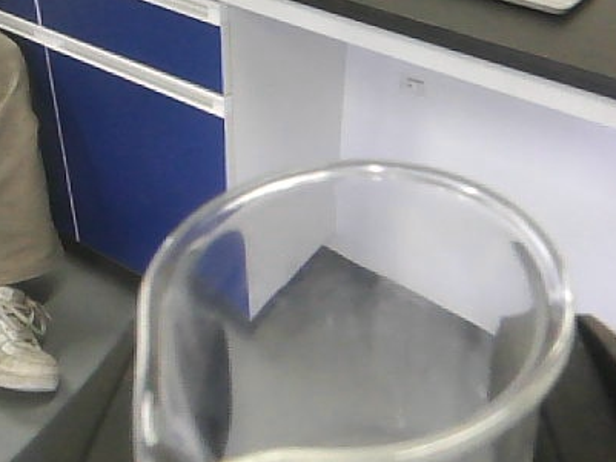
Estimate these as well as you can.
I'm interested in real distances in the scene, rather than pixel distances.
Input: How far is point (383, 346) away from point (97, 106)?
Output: Approximately 127 cm.
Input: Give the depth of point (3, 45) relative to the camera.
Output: Approximately 131 cm.
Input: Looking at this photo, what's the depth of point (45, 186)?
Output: Approximately 144 cm.
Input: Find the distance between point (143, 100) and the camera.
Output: Approximately 125 cm.
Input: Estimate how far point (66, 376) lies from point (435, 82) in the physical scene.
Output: Approximately 85 cm.
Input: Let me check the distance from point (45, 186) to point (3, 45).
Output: Approximately 27 cm.
